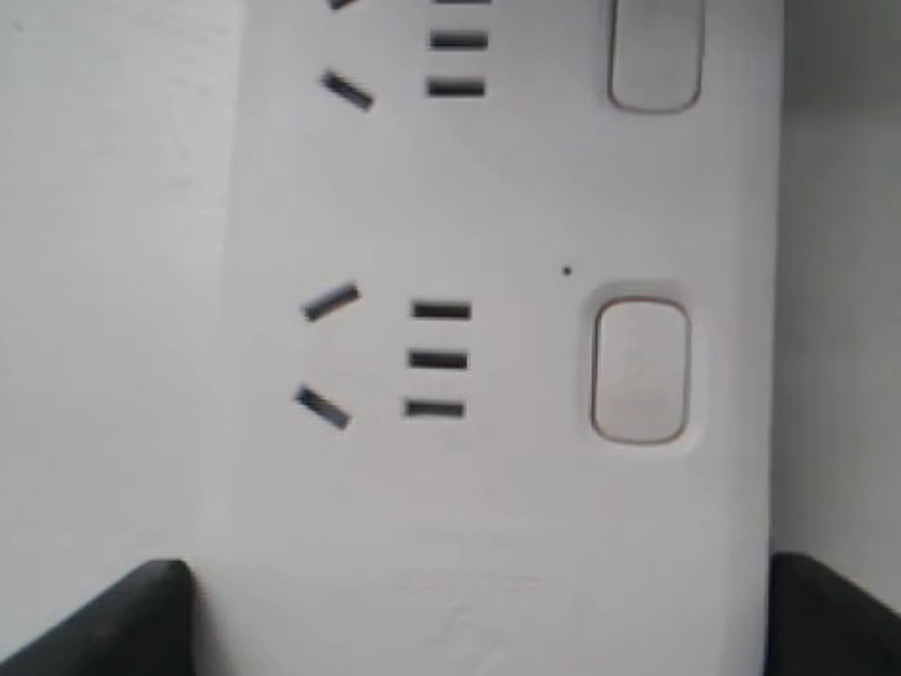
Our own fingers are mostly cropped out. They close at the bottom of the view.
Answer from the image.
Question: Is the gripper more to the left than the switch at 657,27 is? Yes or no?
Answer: Yes.

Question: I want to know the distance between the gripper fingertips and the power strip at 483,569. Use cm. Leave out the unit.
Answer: 1.6

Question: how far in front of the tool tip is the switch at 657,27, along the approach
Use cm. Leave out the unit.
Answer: 2.8

